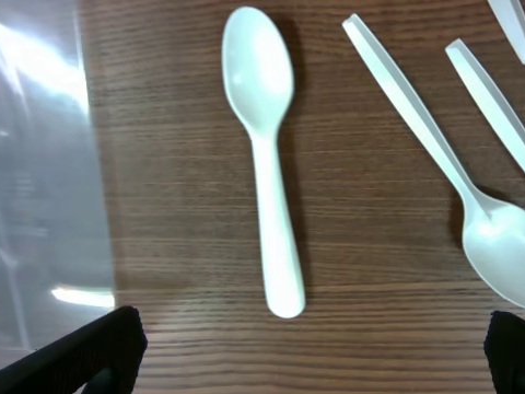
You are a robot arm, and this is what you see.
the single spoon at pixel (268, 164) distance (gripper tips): 9.7 cm.
